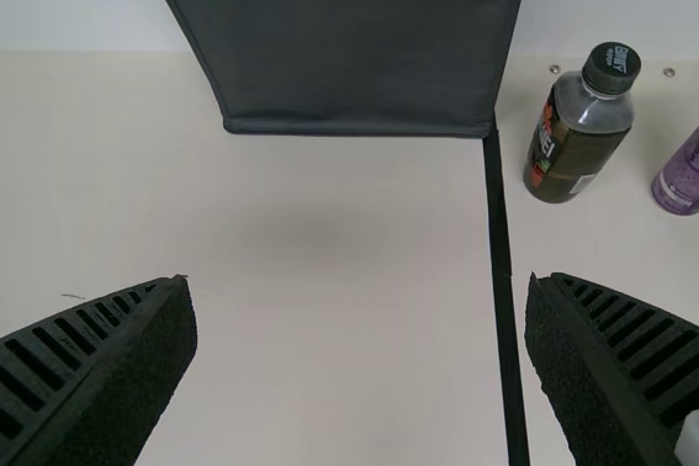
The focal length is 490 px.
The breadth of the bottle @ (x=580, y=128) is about 7.2 cm.
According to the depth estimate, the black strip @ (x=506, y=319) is 45.6 cm from the camera.
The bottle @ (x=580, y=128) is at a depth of 40.5 cm.
